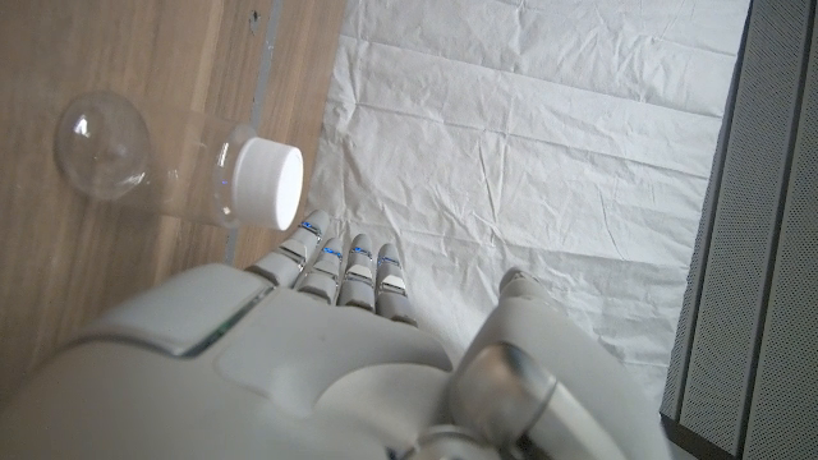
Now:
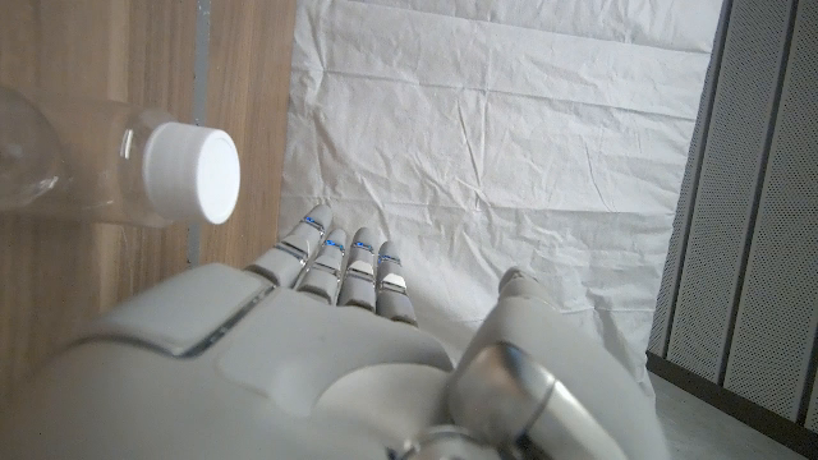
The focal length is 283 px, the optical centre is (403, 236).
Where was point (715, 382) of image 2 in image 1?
[733, 454]
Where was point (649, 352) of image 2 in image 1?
[662, 412]
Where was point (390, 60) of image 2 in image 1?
[418, 99]
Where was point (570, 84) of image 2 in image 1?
[587, 135]
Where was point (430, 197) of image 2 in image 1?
[446, 229]
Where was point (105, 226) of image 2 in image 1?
[167, 224]
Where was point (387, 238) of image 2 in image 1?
[402, 265]
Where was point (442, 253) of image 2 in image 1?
[455, 285]
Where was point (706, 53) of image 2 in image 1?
[718, 117]
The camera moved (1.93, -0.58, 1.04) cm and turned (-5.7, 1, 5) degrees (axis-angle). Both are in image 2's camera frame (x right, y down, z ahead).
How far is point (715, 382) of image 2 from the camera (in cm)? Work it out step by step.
Match in image 1: (733, 454)
Lens distortion: small, but non-square pixels can throw off triangulation
Depth ≈ 109.4 cm
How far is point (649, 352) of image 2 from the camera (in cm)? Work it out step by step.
Match in image 1: (662, 412)
Lens distortion: small, but non-square pixels can throw off triangulation
Depth ≈ 132.7 cm
